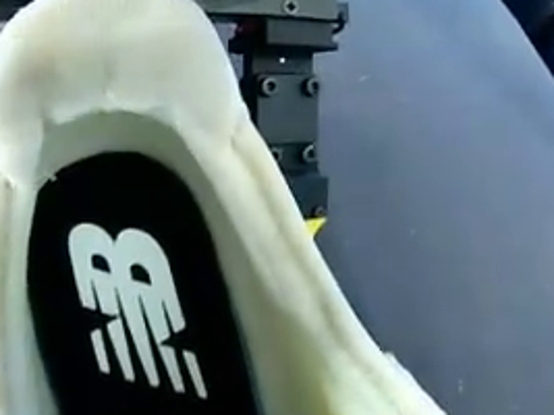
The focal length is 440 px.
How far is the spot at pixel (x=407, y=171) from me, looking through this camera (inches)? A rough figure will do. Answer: 9
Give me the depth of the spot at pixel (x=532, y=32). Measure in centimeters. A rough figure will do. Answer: 157
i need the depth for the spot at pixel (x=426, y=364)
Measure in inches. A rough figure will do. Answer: 7
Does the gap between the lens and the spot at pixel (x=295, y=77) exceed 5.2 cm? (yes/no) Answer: yes
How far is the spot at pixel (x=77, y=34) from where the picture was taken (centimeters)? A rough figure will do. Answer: 6
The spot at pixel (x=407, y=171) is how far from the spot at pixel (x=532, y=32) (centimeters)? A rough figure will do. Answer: 187
